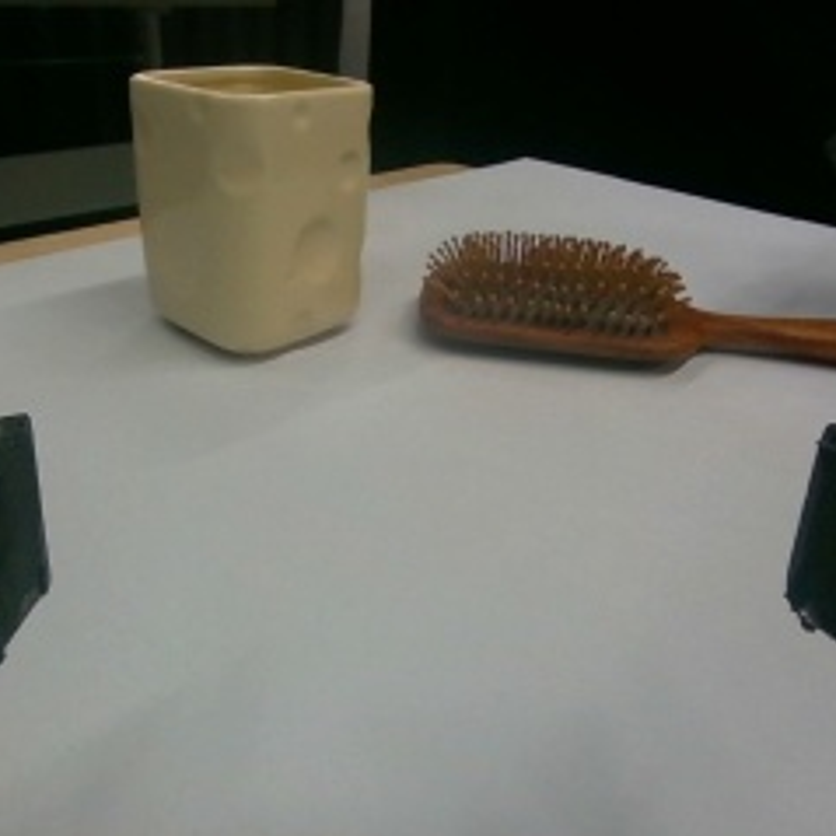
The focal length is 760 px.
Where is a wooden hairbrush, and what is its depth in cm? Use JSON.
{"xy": [571, 295], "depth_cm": 34.2}
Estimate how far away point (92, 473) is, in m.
0.261
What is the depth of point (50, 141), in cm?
170.4
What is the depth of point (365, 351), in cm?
35.3
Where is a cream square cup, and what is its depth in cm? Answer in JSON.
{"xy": [250, 131], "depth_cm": 28.5}
